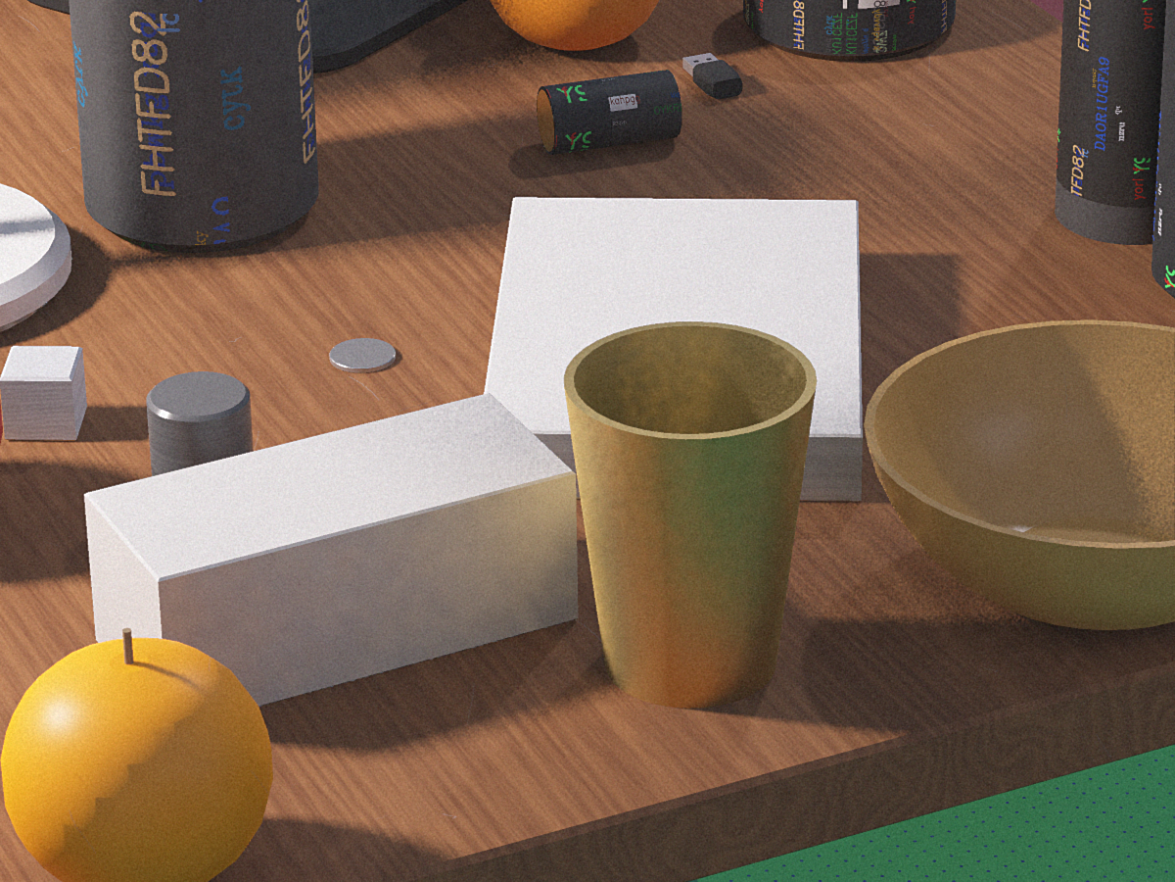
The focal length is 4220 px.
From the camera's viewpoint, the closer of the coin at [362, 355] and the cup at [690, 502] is the cup.
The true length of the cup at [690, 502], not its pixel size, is 11 cm.
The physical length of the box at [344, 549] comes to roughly 15 cm.
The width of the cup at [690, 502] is 6 cm.
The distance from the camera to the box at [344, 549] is 124 cm.
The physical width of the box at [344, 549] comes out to 8 cm.
